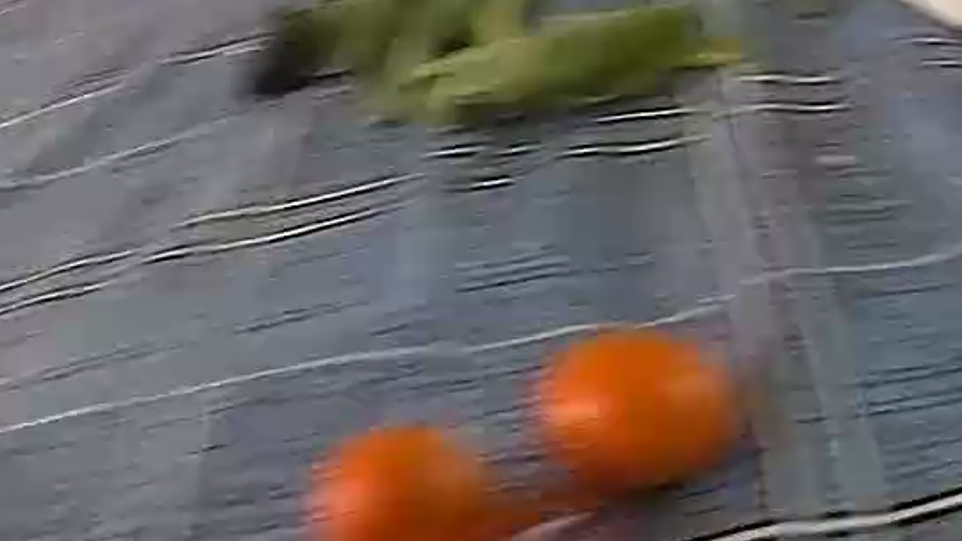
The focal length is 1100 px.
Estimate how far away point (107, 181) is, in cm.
39.9
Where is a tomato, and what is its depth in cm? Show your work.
Pixel: (629, 407)
Opposite edges: (544, 439), (728, 377)
Size in the image = sqrt((728 - 544)^2 + (439 - 377)^2) = 194 px
Real size: about 3.9 cm
Distance = focal length * real size / size in the image = 1100 * 3.9 / 194 = 22.1 cm
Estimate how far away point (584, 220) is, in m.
0.29
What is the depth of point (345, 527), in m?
0.21
